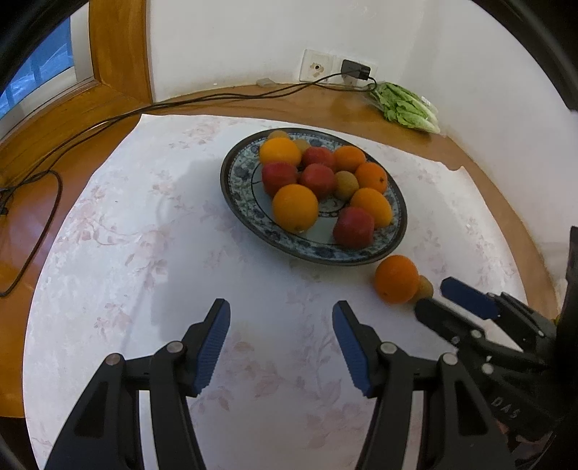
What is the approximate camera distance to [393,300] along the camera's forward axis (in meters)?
0.137

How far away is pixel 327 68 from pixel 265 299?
1.841ft

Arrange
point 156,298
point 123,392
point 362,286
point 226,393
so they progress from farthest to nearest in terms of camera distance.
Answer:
point 362,286 > point 156,298 > point 226,393 > point 123,392

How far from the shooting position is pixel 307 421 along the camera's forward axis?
10.4cm

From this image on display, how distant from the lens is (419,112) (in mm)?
374

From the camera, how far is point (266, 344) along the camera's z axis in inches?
5.04

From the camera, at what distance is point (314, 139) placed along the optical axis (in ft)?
0.773

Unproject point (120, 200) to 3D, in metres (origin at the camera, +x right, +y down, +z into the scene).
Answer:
(-0.149, -0.044, 0.165)

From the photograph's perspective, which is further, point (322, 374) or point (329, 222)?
point (329, 222)

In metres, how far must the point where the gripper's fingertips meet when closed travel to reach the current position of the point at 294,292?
0.022

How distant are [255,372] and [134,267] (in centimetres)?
11.2

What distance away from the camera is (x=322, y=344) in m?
0.133

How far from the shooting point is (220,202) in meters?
0.180

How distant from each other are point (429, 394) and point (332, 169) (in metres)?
0.184

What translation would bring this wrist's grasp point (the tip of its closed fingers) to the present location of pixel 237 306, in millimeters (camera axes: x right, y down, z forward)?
(-27, 3, 7)

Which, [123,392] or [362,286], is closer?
[123,392]

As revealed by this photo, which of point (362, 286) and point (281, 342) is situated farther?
point (362, 286)

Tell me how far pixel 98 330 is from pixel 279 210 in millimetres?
156

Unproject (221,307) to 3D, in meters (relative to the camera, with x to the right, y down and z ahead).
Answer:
(-0.029, 0.030, 0.106)

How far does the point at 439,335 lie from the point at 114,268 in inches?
8.99

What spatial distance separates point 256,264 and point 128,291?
0.314ft

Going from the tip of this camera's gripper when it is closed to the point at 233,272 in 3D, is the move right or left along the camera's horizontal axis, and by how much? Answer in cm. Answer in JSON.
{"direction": "left", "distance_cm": 3.2}

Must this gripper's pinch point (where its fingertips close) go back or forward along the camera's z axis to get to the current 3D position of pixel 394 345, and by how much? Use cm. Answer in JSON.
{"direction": "back", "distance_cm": 5.7}

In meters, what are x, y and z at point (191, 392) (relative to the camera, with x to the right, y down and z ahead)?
(-0.031, 0.050, 0.060)

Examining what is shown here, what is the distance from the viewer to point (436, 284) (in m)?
0.172

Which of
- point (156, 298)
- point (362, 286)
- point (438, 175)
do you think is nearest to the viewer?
point (156, 298)

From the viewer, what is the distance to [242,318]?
0.440 feet
